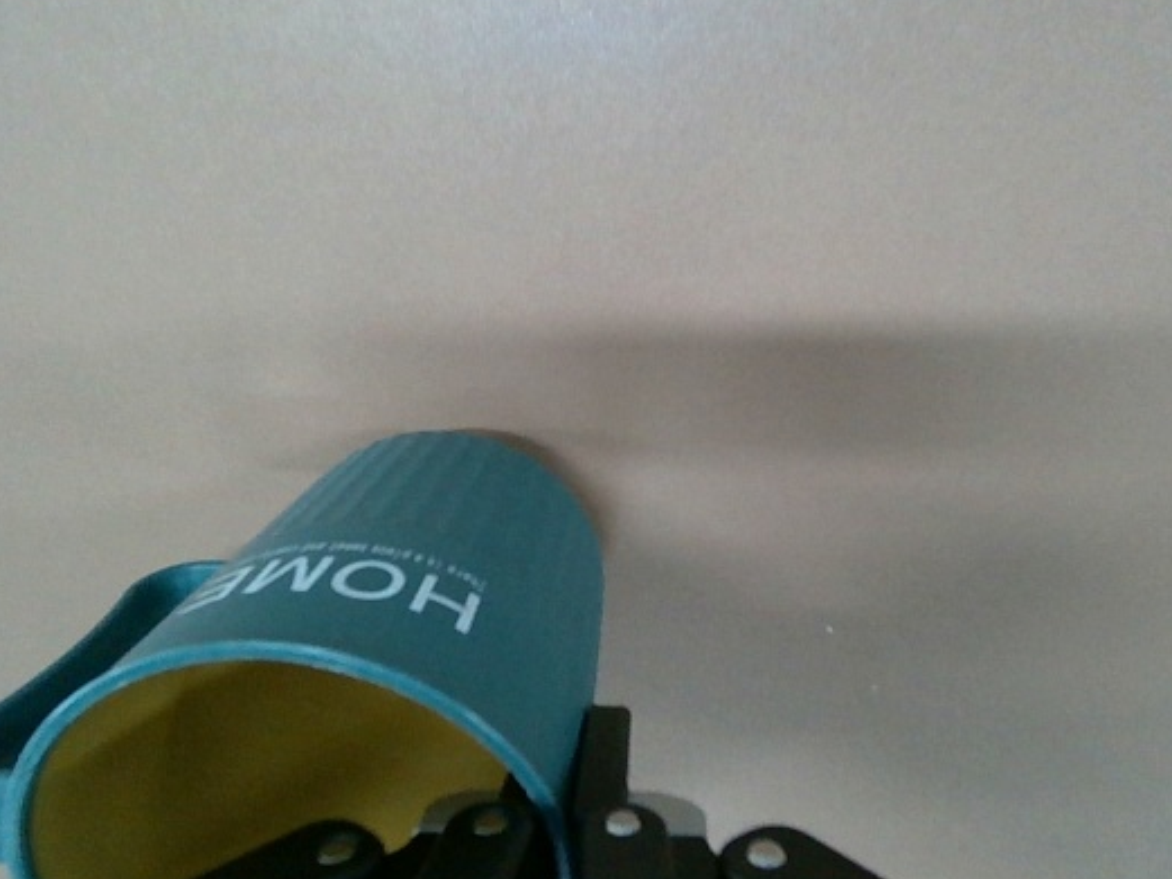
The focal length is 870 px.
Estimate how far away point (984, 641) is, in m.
0.22
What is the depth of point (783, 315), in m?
0.20
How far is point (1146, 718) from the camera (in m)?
0.23
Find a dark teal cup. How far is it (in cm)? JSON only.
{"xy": [392, 653], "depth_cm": 11.0}
